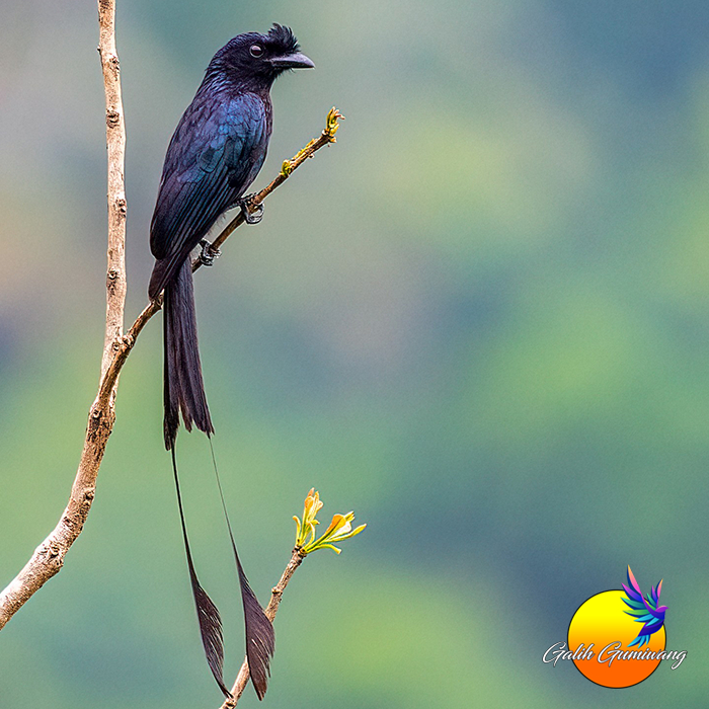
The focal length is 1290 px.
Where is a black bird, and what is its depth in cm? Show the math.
Pixel: (178, 227)
Opposite edges: (219, 50), (219, 683)
Apparent span = 683 - 50 = 633 px
Physical span ~ 44.5 cm
Distance from the camera = focal length * physical span / apparent span = 1290 * 44.5 / 633 = 90.7 cm
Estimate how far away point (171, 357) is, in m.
0.832
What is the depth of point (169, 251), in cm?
87.1
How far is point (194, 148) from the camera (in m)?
0.916
